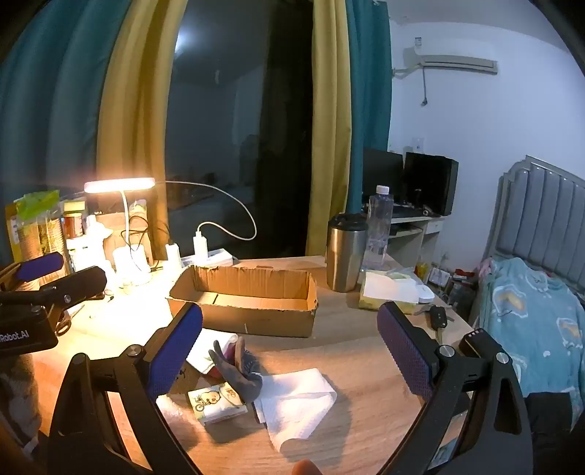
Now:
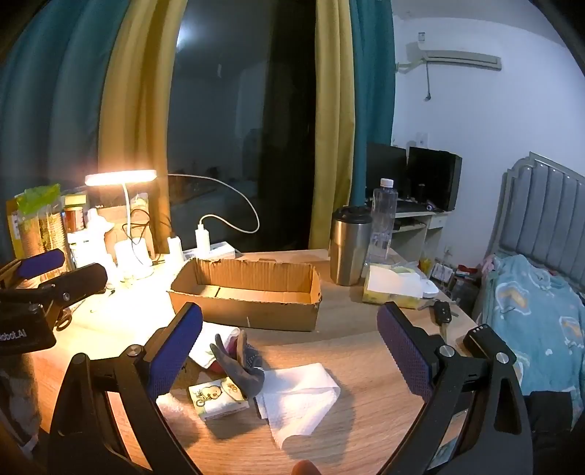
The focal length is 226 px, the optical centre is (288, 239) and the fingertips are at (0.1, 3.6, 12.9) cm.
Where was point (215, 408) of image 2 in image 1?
[214, 413]
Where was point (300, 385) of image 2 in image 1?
[297, 390]
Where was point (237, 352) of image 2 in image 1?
[235, 358]
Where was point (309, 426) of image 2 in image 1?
[306, 430]
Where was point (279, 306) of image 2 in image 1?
[276, 313]
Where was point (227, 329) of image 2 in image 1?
[226, 336]
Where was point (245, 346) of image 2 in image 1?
[243, 352]
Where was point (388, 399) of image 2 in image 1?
[385, 404]
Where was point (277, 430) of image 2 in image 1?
[275, 434]
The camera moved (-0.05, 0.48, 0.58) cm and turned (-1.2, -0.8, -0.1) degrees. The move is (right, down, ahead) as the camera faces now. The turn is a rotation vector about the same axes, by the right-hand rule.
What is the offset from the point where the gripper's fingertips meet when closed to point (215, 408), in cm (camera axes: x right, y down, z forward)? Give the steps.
Same point in image 1: (214, 413)
Lens distortion: too large to triangulate
Depth by eye ≈ 19.8 cm
Right of the camera ≈ -8.6 cm
Down from the camera ≈ 19.8 cm
From the fingertips = (right, down, depth) - fingertips = (-8.6, 19.8, 19.8) - (0.1, 3.6, 12.9) = (-8.7, 16.2, 6.9) cm
Between the fingers? no
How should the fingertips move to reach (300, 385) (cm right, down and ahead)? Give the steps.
Same point in image 1: (297, 390)
Lens distortion: too large to triangulate
Depth by eye ≈ 24.9 cm
Right of the camera ≈ 1.6 cm
Down from the camera ≈ 19.1 cm
From the fingertips = (right, down, depth) - fingertips = (1.6, 19.1, 24.9) - (0.1, 3.6, 12.9) = (1.5, 15.5, 12.0) cm
Between the fingers? no
